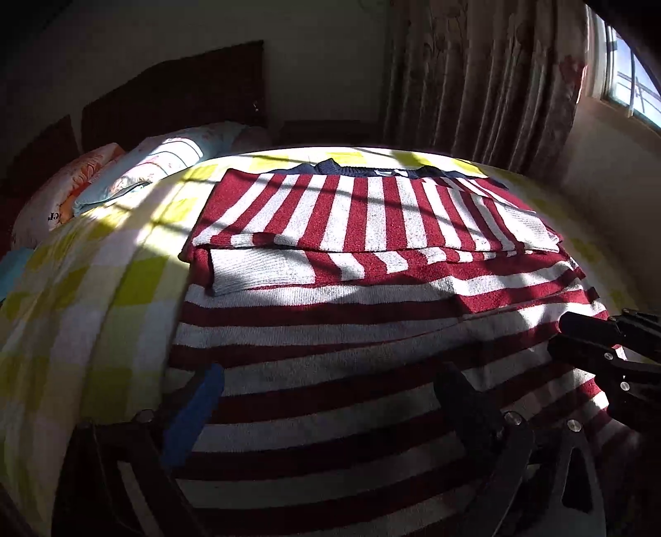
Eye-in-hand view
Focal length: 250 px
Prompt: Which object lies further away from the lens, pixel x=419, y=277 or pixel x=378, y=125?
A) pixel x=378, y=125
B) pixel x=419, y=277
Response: A

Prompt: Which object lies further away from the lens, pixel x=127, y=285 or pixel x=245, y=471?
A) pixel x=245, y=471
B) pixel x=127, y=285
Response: B

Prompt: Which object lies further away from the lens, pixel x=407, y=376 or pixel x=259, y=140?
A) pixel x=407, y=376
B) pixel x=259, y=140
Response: B

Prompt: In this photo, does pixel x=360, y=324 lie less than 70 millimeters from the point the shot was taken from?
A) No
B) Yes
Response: A

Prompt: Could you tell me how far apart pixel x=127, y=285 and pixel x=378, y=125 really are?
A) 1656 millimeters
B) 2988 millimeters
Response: A

